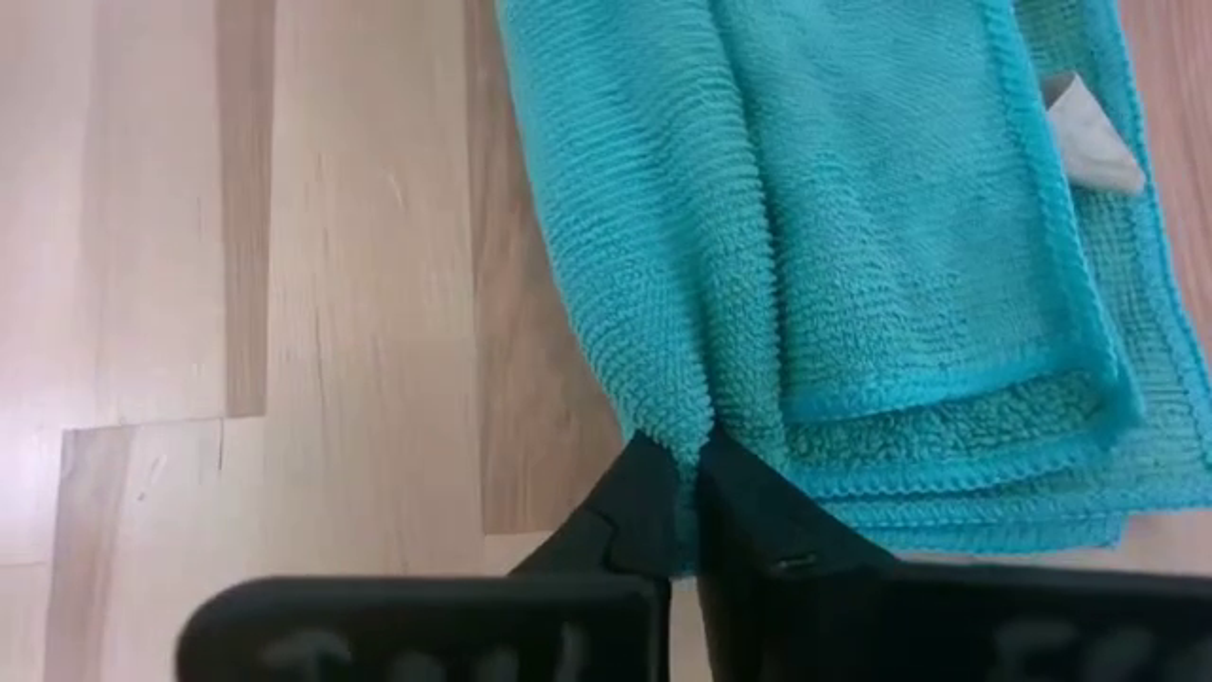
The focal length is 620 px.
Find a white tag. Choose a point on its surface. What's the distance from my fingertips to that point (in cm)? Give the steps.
Where the fingertips would meet: at (666, 448), depth ≈ 10.9 cm
White tag: at (1087, 131), depth ≈ 11.3 cm
Ahead = object depth - fingertip depth = 11.3 - 10.9 = 0.4 cm
Right of the fingertips ≈ 7.9 cm
Down from the fingertips ≈ -5.8 cm
Distance = √(ahead² + right² + down²) = √(0.4² + 7.9² + (-5.8)²) = 9.8 cm
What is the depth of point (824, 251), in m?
0.11
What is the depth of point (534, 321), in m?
0.12
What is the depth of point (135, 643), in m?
0.11
